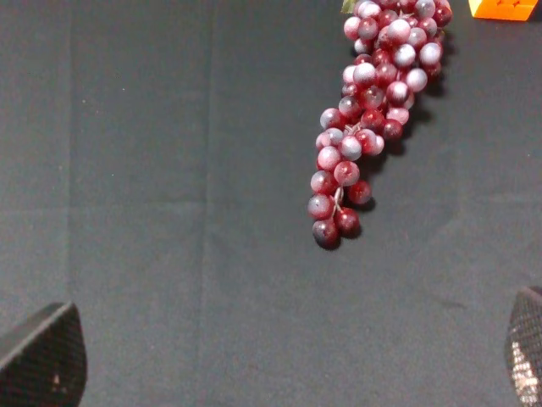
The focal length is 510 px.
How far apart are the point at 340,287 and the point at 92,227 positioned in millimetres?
191

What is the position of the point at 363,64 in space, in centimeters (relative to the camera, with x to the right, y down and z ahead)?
(7.5, -10.9, 41.6)

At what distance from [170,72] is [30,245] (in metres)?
0.196

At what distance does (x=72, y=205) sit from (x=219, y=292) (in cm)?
13.6

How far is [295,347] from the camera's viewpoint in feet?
1.154

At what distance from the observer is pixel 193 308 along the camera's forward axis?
1.190 ft

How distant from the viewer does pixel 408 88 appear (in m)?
0.421

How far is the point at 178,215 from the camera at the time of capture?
0.400 meters

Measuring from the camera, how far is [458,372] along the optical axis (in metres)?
0.347

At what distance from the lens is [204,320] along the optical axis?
0.359 m

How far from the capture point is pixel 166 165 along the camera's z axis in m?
0.423

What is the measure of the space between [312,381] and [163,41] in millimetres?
338

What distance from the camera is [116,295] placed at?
0.365 meters

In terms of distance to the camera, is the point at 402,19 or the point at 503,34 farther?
the point at 503,34

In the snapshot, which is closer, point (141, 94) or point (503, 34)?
point (141, 94)

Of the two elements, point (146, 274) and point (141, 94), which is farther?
point (141, 94)

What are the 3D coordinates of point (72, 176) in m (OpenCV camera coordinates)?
(-0.158, -0.019, 0.413)
